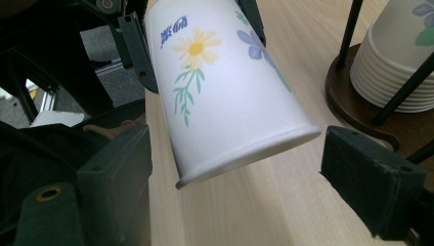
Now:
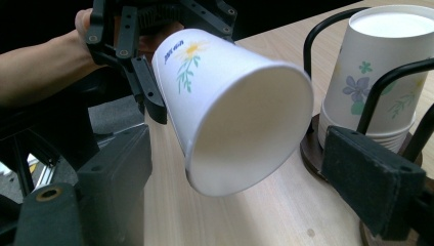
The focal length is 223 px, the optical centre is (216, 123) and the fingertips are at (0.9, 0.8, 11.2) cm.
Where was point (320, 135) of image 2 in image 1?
[355, 72]
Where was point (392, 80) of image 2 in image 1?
out of view
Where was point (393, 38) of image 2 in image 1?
out of view
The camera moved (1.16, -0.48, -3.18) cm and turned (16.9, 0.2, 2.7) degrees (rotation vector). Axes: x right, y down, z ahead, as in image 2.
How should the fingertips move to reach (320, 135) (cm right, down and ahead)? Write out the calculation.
In image 1: (355, 72)
Lens distortion: small
Without the rotation = (355, 72) rotated by (-16.9, -0.2, -2.7) degrees = (349, 132)
Disparity in x = 349 - 320 = 29 px
Pixels from centre = 349 - 216 = 133 px
Depth = (focal length * move right - pixels from centre * move ahead) / disparity = (223 * 1.16 - 133 * (-3.18)) / 29 = (258.68 - (-422.94)) / 29 = 681.62 / 29 = 23.5 cm
Right of the camera = (x - centre x) * depth / focal length = (320 - 216) * 23.5 / 223 = 11.0 cm
Down from the camera = (y - centre y) * depth / focal length = (135 - 123) * 23.5 / 223 = 1.3 cm
From the fingertips = (right, down, depth) - fingertips = (11.0, 1.3, 23.5) - (0.9, 0.8, 11.2) = (10.1, 0.5, 12.3) cm
Between the fingers? no
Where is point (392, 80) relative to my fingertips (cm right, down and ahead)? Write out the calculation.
In image 1: out of view, so can't triangulate
Depth ≈ 12.7 cm
Right of the camera ≈ 10.2 cm
Down from the camera ≈ -2.5 cm
From the fingertips = (right, down, depth) - fingertips = (10.2, -2.5, 12.7) - (0.9, 0.8, 11.2) = (9.3, -3.3, 1.5) cm
Between the fingers? no
